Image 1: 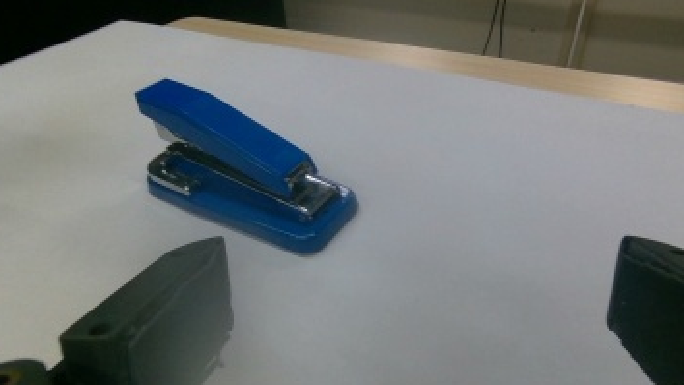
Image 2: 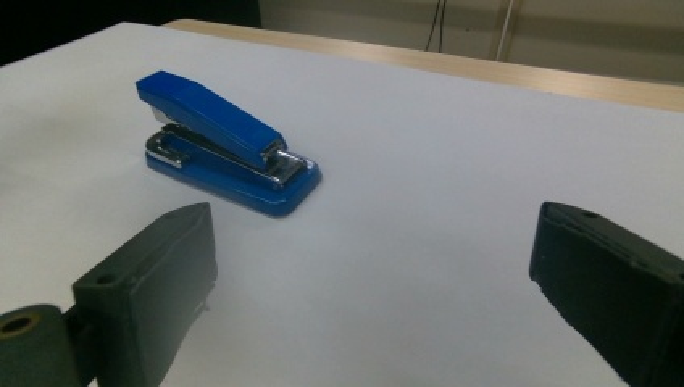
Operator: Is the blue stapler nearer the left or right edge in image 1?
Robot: left
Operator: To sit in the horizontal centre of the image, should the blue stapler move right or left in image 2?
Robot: right
